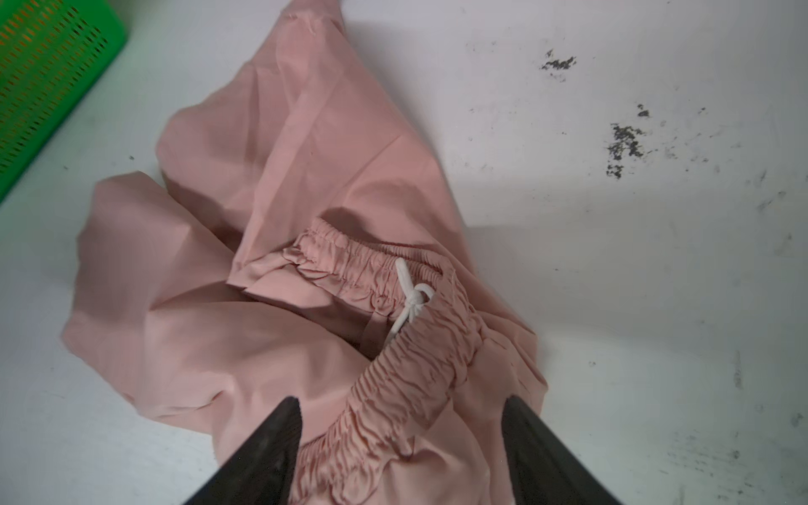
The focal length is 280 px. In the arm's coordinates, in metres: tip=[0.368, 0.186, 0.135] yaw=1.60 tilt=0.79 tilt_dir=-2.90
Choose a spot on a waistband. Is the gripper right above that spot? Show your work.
Waistband: at (410, 363)
Spot straight below the gripper: (419, 389)
Offset right in the picture: about -0.004 m
Offset up in the picture: about 0.011 m
Picture right, in the arm's axes = (cos(yaw), sin(yaw)) = (cos(1.60), sin(1.60)) = (-0.029, 1.000)
Picture up, in the arm's axes = (-sin(yaw), cos(yaw)) = (-1.000, -0.029)
Move = offset right * picture right + offset up * picture up = -0.004 * (-0.029, 1.000) + 0.011 * (-1.000, -0.029) = (-0.011, -0.004) m
New position = tip + move = (0.368, 0.186) + (-0.011, -0.004) = (0.357, 0.182) m
Distance to move = sqrt((-0.011)^2 + (-0.004)^2) = 0.012 m
Lined up (within 0.02 m)? 0.012 < 0.02, so yes
